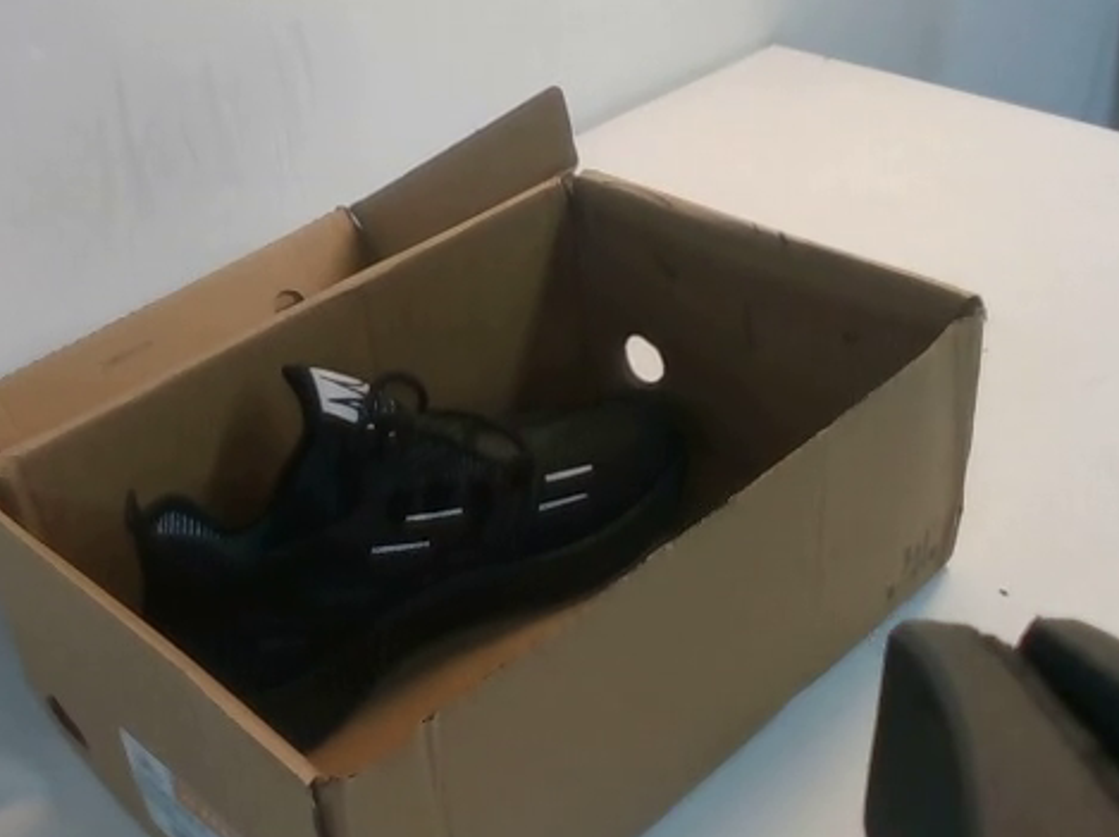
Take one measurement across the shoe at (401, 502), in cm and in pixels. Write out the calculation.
Physical size ≈ 12.0 cm
Endpoints: (328, 371), (469, 623)
Apparent size = sqrt((469 - 328)^2 + (623 - 371)^2) = 289 px
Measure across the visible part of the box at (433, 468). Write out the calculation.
Physical size ≈ 33.3 cm
Endpoints: (95, 769), (719, 214)
Apparent size = sqrt((719 - 95)^2 + (769 - 214)^2) = 835 px
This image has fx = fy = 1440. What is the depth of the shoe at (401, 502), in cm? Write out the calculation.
Distance = focal length * physical size / apparent size = 1440 * 12.0 / 289 = 59.8 cm
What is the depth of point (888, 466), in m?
0.518
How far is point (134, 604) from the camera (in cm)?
57.8
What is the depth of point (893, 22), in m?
1.155
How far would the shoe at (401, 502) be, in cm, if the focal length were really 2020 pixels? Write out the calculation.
Distance = focal length * physical size / apparent size = 2020 * 12.0 / 289 = 83.9 cm
